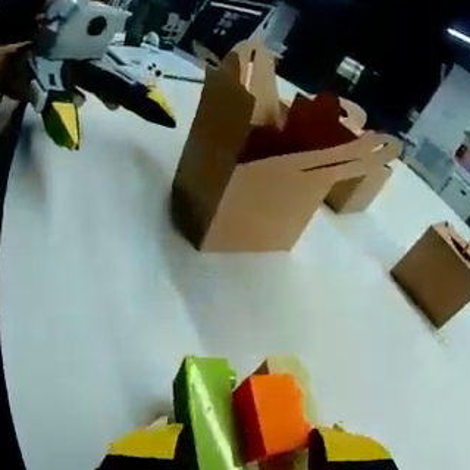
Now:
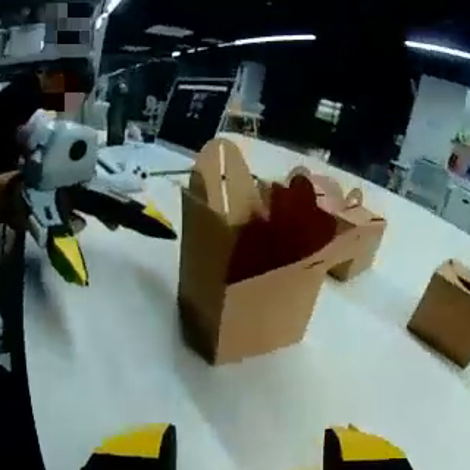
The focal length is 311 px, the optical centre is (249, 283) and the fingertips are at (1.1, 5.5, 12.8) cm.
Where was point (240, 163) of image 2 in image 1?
[268, 69]
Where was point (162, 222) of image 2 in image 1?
[164, 109]
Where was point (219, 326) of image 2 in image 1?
[216, 207]
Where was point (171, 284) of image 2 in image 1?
[167, 170]
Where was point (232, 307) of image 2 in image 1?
[235, 189]
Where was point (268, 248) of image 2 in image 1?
[285, 142]
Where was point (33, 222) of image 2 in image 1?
[34, 86]
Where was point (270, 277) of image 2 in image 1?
[287, 161]
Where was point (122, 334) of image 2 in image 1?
[108, 203]
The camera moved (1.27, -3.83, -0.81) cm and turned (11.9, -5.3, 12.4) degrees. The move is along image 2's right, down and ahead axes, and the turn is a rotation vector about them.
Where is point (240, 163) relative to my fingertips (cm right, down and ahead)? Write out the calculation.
Same point in image 1: (268, 69)
Lens distortion: too large to triangulate
Estimated depth ≈ 31.0 cm
Right of the camera ≈ -1.0 cm
Down from the camera ≈ -12.6 cm
From the fingertips = (right, down, depth) - fingertips = (-1.0, -12.6, 31.0) - (1.1, 5.5, 12.8) = (-2.1, -18.1, 18.2) cm
If I closed now, would that point be between the fingertips? no
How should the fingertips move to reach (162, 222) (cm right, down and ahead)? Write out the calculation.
Same point in image 1: (164, 109)
Lens distortion: too large to triangulate
Estimated depth ≈ 32.6 cm
Right of the camera ≈ -9.5 cm
Down from the camera ≈ -6.7 cm
From the fingertips = (right, down, depth) - fingertips = (-9.5, -6.7, 32.6) - (1.1, 5.5, 12.8) = (-10.6, -12.2, 19.8) cm
If I closed now, would that point be between the fingertips? no
